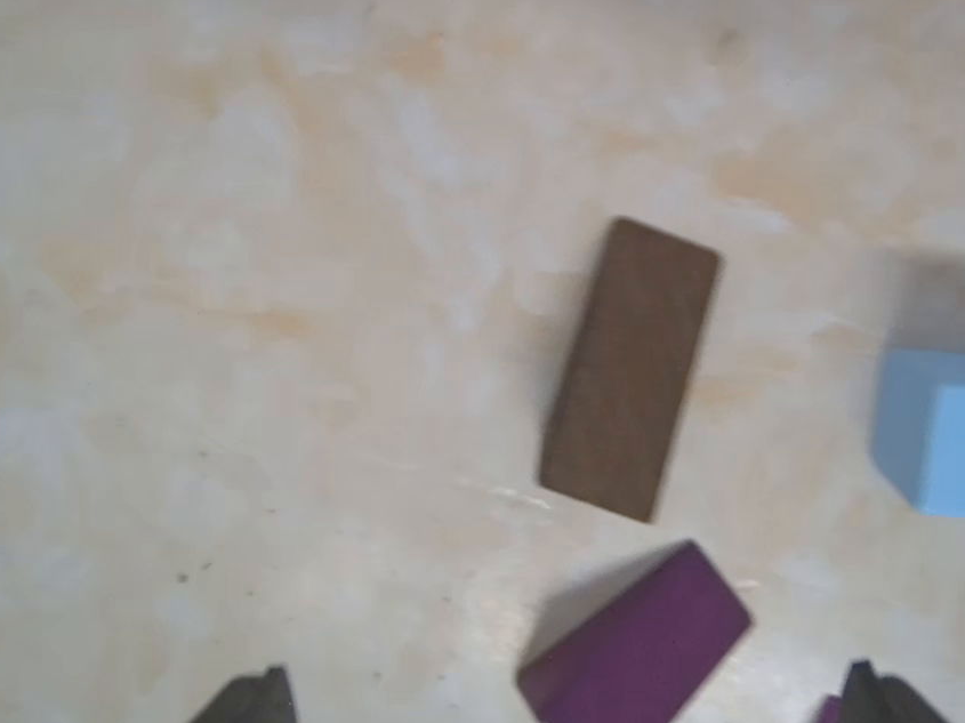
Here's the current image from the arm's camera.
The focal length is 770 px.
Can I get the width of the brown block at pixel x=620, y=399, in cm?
about 2.9 centimeters
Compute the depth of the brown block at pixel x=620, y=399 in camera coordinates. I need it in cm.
about 18.5 centimeters
